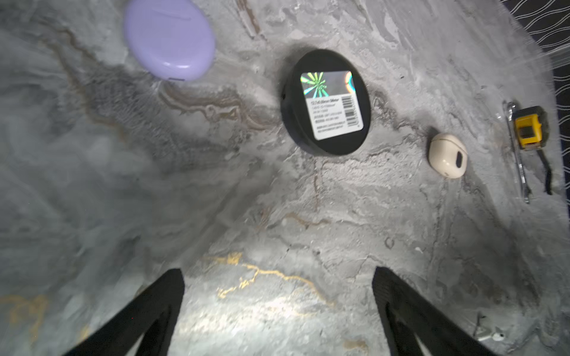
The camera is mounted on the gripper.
is the black disc near x=325, y=101 on the gripper's right side Answer: yes
how about the black disc near x=325, y=101, up or down from the gripper's centerline in the gripper cam? Answer: up
Find the depth of the black disc near x=325, y=101. Answer: roughly 6.3 inches
